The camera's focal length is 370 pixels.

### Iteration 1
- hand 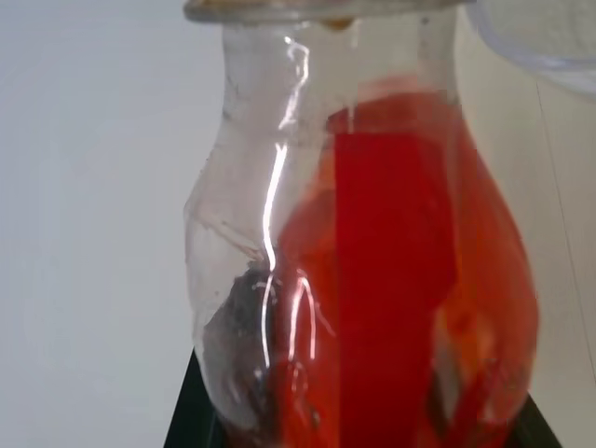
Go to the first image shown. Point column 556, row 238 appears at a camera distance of 9.2 in.

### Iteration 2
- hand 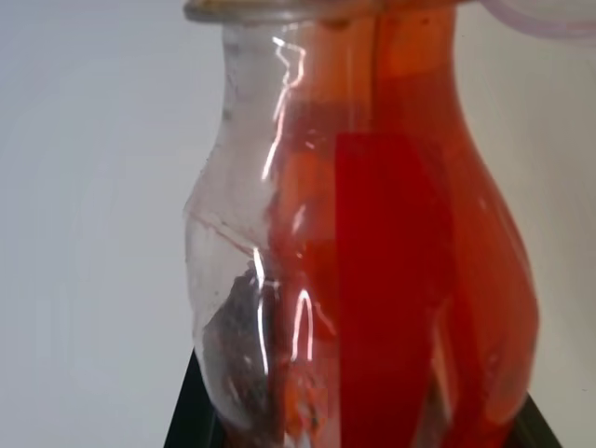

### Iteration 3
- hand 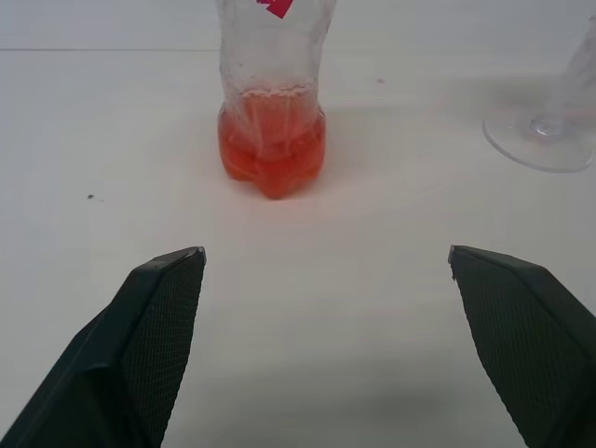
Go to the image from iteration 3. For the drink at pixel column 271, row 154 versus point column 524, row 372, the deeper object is the drink at pixel column 271, row 154.
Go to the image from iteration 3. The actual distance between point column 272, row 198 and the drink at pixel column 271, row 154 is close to 1.0 in.
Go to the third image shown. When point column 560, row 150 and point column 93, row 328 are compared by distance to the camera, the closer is point column 93, row 328.
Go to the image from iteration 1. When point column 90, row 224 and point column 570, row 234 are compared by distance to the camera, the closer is point column 570, row 234.
